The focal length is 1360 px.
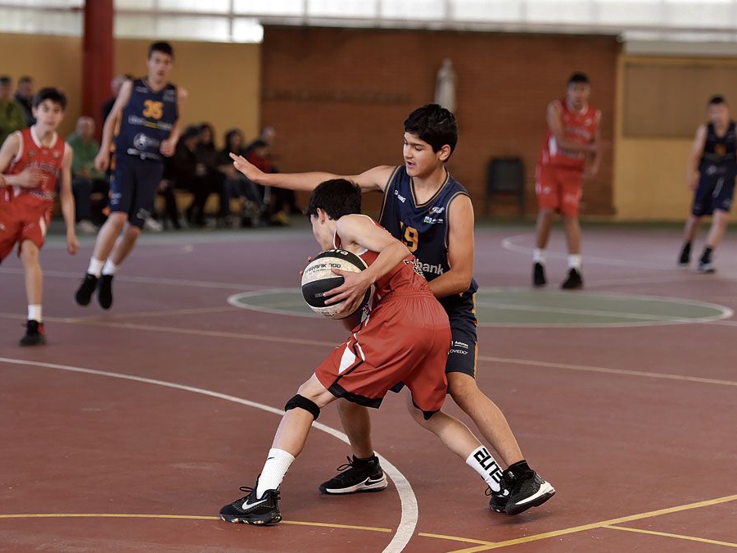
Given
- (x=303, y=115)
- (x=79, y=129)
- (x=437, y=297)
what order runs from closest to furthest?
(x=437, y=297) → (x=79, y=129) → (x=303, y=115)

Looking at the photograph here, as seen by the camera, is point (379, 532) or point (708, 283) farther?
point (708, 283)

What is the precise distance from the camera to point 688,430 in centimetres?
646

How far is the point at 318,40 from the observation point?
25210 millimetres

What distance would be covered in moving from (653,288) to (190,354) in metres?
6.06

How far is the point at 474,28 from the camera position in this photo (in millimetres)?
25763

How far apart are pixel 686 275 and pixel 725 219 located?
0.94 m

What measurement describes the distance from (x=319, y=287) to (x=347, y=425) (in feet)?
2.47

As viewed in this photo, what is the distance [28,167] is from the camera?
8.82m

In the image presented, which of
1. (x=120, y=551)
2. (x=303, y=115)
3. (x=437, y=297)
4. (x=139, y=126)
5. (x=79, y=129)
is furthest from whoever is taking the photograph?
(x=303, y=115)

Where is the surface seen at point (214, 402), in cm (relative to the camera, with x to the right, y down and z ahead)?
(-79, 65, 700)

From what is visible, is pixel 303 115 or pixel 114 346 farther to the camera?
pixel 303 115

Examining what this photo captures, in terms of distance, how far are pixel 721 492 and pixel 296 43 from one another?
20.8 meters

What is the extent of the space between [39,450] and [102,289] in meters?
4.95

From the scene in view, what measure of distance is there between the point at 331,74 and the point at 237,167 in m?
20.4

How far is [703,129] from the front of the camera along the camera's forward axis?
1521cm

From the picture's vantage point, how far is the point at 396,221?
535 cm

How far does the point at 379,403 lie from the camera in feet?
15.7

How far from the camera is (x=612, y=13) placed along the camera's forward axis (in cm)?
2595

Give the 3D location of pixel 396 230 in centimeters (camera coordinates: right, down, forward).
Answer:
(11, -18, 535)

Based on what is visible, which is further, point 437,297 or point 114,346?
point 114,346

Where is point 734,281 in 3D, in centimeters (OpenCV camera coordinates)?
(381, 5, 1409)

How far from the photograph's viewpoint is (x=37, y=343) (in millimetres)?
8816
